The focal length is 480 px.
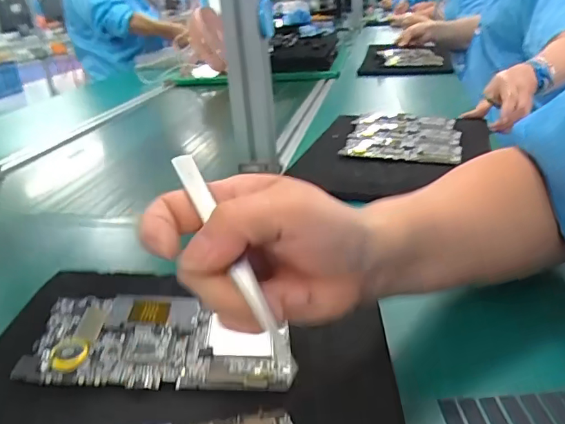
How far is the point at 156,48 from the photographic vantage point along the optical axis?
5.282 feet

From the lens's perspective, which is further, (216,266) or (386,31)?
(386,31)

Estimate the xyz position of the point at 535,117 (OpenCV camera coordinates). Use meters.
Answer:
(0.185, -0.069, 0.349)

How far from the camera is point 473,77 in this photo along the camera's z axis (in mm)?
1112

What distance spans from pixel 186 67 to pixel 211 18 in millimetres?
206

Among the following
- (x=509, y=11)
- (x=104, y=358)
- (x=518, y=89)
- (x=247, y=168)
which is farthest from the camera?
(x=509, y=11)

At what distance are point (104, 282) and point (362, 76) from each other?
29.30 inches

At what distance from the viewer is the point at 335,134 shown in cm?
72.6

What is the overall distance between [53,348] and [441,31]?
137.5 cm

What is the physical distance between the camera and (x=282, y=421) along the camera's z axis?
9.95 inches

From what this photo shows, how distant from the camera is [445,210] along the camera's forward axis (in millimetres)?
294

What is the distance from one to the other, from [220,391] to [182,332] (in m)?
0.05

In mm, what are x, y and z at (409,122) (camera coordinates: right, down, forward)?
(194, -136, 731)

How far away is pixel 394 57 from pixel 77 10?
0.97m

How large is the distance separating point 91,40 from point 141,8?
0.689 ft

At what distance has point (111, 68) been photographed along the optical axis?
5.122ft

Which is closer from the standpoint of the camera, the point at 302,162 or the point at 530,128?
the point at 530,128

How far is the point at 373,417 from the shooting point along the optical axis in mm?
259

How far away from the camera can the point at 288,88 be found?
1.22 meters

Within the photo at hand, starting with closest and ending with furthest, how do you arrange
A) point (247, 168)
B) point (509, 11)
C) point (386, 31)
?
point (247, 168), point (509, 11), point (386, 31)

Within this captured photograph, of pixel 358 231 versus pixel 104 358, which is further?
pixel 104 358

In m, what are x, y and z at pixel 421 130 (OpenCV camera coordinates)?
(0.203, -0.118, 0.696)

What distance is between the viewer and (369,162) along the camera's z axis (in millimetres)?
615
